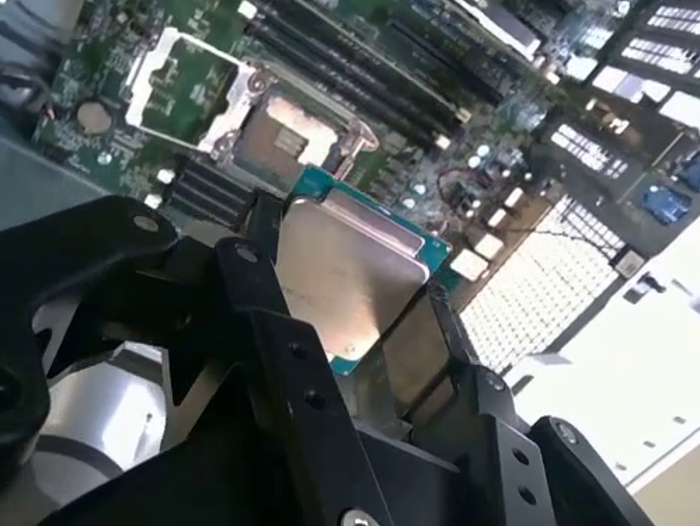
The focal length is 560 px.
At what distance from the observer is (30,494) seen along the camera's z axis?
0.060 metres

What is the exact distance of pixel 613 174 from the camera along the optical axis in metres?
0.306

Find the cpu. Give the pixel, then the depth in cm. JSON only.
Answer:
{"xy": [348, 271], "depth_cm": 14.4}

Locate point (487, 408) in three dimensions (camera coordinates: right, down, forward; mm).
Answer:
(26, 28, 105)

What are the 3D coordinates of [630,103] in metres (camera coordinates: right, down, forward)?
(0.159, -0.091, 0.323)

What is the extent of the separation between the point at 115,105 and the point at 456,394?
1.038 ft

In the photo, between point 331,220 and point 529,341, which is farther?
point 529,341

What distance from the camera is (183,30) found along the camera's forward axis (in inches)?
13.09

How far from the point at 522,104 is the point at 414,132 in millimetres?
74

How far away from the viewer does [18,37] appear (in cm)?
33.9

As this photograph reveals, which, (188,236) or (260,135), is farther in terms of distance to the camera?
(260,135)

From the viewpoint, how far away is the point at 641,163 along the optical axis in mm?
293

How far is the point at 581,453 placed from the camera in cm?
10.6

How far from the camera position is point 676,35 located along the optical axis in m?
0.316

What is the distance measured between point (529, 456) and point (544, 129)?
0.330 m

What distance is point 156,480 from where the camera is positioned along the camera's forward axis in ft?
0.213

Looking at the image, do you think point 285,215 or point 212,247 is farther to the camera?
point 285,215

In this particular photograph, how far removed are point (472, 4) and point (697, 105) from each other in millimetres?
122
